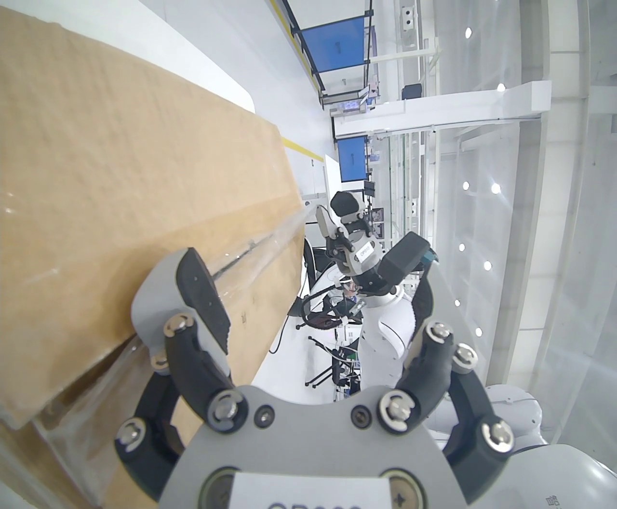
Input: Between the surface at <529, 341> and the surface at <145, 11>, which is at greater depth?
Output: the surface at <529, 341>
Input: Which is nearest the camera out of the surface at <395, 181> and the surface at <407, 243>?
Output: the surface at <407, 243>
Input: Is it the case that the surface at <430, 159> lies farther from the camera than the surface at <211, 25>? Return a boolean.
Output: true
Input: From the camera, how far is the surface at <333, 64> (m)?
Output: 4.15 m
